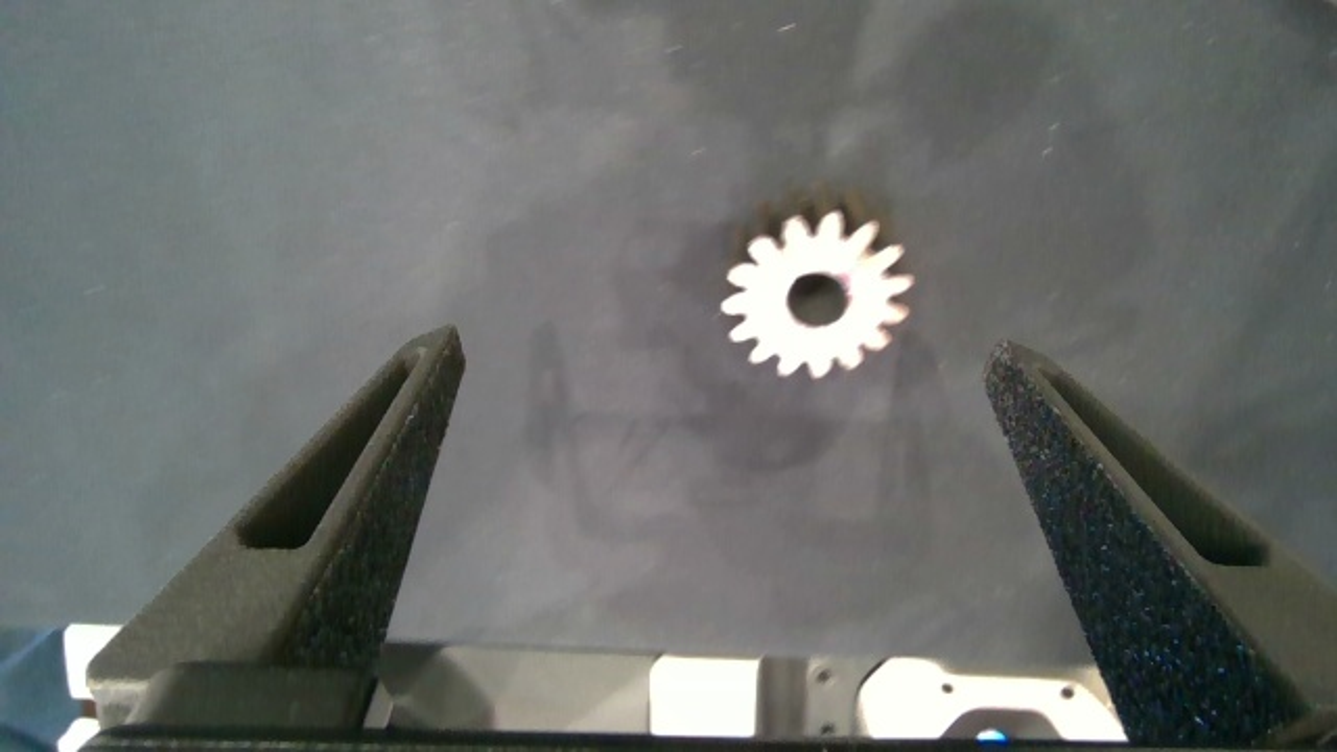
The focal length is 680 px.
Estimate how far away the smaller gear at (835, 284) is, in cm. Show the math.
True span: about 4.3 cm
Opposite edges: (735, 341), (901, 248)
Apparent span = sqrt((901 - 735)^2 + (341 - 248)^2) = 190 px
Depth = focal length * true span / apparent span = 680 * 4.3 / 190 = 15.4 cm
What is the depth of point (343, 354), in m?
0.203
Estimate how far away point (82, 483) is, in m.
0.243
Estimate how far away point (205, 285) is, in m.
0.192
